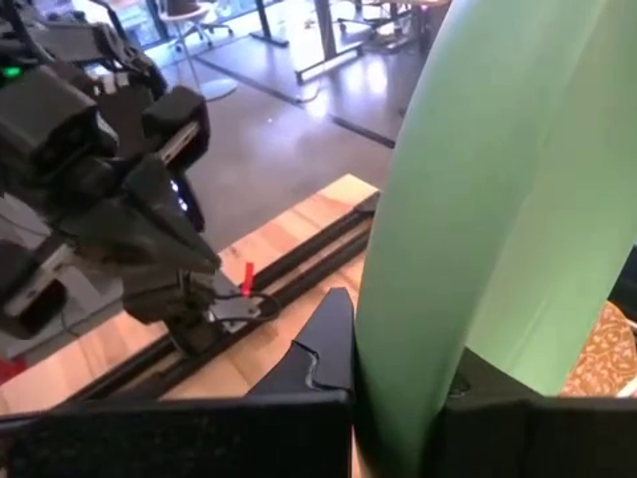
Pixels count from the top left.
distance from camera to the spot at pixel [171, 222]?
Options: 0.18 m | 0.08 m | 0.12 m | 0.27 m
0.27 m
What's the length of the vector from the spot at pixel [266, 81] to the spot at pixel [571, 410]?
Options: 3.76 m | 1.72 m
3.76 m
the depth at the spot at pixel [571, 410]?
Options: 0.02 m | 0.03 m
0.03 m
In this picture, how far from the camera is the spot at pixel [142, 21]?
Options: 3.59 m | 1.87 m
3.59 m
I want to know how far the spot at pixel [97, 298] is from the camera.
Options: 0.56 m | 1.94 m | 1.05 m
1.94 m
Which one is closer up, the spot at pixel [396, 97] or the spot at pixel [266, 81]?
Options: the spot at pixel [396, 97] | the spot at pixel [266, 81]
the spot at pixel [396, 97]
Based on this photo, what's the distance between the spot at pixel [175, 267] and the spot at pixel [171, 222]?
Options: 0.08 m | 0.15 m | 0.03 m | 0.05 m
0.03 m
